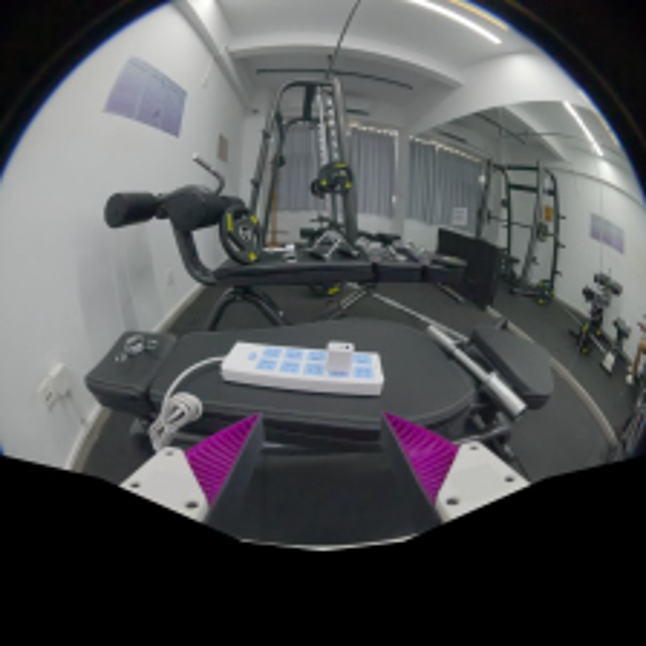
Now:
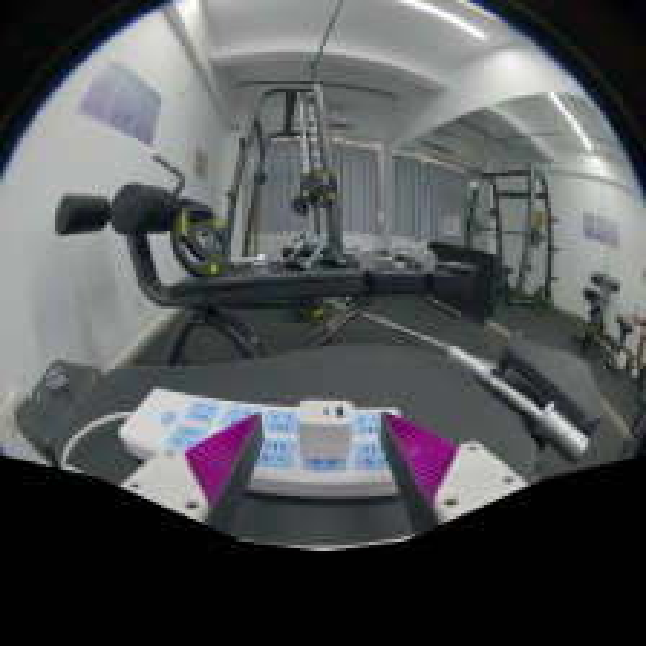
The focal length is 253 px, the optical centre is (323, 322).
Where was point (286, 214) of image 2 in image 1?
[304, 195]
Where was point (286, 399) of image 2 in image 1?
[317, 348]
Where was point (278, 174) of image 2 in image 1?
[296, 156]
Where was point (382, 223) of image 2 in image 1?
[396, 206]
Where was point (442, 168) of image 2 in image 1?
[456, 157]
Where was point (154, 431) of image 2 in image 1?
[245, 363]
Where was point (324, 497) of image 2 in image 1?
[337, 393]
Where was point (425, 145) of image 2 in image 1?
[440, 134]
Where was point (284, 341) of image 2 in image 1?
[301, 315]
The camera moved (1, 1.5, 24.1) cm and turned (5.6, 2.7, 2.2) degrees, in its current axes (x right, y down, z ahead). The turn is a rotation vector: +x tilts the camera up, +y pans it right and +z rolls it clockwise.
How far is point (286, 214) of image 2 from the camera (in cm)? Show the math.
Same point in image 1: (304, 195)
Lens distortion: too large to triangulate
Depth ≈ 402.8 cm
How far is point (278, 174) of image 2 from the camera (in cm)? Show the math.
Same point in image 1: (296, 156)
Lens distortion: too large to triangulate
Depth ≈ 376.2 cm
